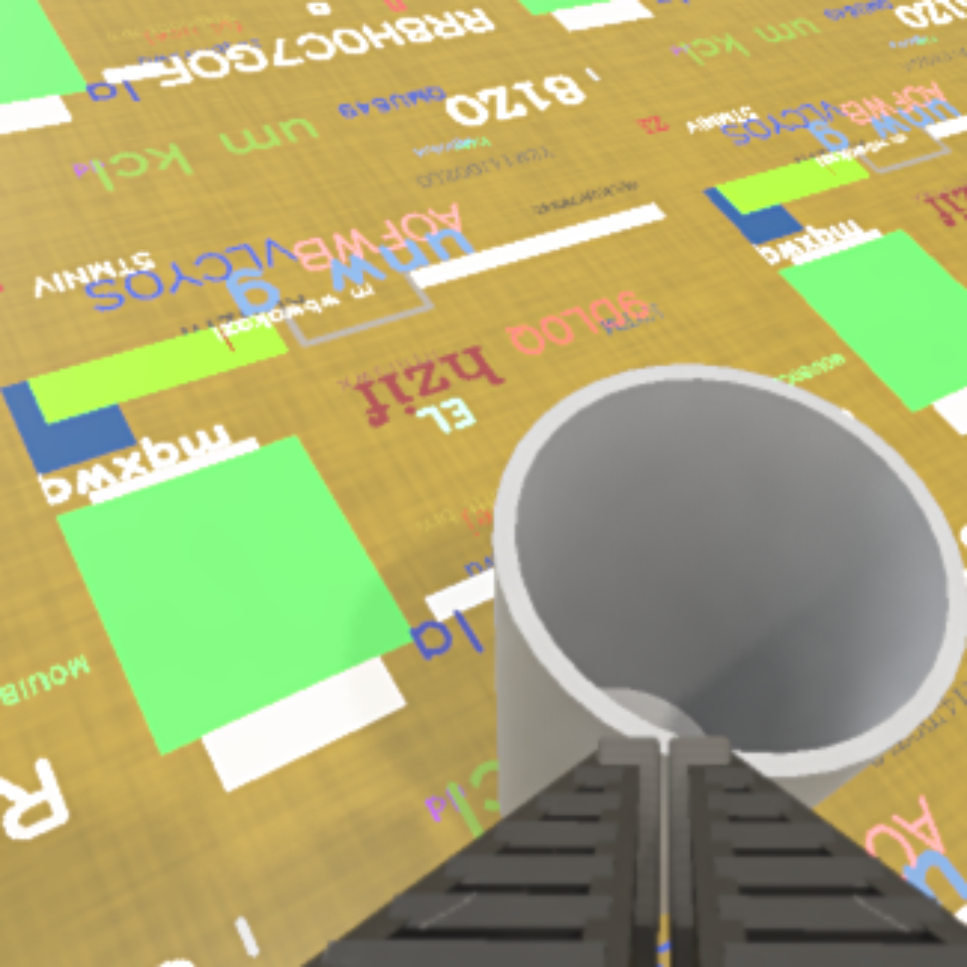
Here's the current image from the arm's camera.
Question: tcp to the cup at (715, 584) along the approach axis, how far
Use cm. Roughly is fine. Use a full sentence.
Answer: In the gripper's forward direction, the gap from the tips to the cup at (715, 584) measures 9 centimeters.

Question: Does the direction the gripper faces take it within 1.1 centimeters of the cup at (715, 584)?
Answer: No.

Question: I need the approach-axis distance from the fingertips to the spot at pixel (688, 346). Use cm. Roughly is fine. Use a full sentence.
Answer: The remaining forward travel before the fingers are even with the spot at pixel (688, 346) is 21 centimeters.

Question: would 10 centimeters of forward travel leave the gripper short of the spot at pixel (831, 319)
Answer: Yes.

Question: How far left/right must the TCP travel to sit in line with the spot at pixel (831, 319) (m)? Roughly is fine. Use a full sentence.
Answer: With respect to the gripper tips, the lateral displacement of the spot at pixel (831, 319) is 0.05 meters to the right.

